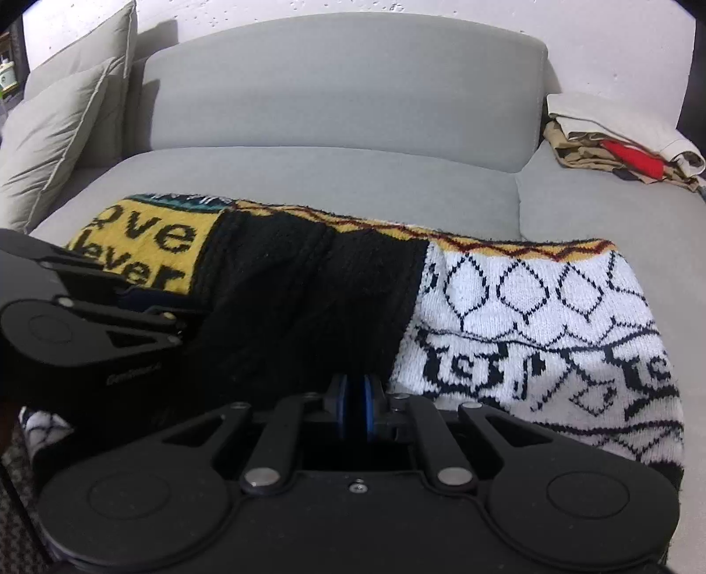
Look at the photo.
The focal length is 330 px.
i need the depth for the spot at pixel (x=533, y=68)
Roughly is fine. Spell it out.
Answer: Thirty-four centimetres
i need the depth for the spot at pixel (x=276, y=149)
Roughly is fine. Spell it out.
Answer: Fifty-one centimetres
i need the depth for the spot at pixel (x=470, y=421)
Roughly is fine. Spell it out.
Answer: Eight centimetres
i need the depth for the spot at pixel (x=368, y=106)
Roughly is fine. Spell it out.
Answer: Forty-four centimetres
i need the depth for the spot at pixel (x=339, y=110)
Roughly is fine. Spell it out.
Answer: Forty-five centimetres
